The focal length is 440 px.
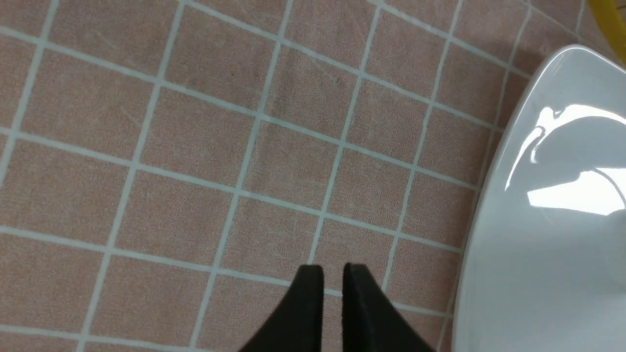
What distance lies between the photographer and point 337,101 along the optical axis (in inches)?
9.22

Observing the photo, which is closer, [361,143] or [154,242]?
[154,242]

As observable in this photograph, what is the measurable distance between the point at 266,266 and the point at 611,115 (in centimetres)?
24.9

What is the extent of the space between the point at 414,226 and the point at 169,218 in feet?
0.442

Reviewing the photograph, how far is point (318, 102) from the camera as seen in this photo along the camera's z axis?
230 millimetres

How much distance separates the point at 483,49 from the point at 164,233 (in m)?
0.210

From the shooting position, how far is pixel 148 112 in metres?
0.200

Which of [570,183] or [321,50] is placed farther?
[570,183]

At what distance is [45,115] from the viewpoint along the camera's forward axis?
18.5 cm

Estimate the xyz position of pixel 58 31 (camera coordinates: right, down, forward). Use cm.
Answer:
(-10.7, -6.3, 18.5)

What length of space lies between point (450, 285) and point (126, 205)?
186 millimetres

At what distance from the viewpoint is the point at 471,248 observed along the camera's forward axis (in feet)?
0.810

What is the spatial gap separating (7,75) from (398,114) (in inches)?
7.28

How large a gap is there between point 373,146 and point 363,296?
15.6 cm

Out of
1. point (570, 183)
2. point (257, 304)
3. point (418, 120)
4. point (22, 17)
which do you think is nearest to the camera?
point (22, 17)

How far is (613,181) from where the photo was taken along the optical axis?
30.3cm

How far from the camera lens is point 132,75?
197 mm

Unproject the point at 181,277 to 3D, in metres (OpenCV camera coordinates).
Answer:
(-0.063, 0.045, 0.209)

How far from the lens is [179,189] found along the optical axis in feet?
0.676

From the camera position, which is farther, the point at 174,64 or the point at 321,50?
the point at 321,50

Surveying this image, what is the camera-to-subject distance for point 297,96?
0.740ft

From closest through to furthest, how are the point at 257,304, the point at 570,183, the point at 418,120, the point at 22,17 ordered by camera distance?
the point at 22,17, the point at 257,304, the point at 418,120, the point at 570,183

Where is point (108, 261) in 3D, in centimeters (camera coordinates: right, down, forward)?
(-9.1, 3.6, 19.7)
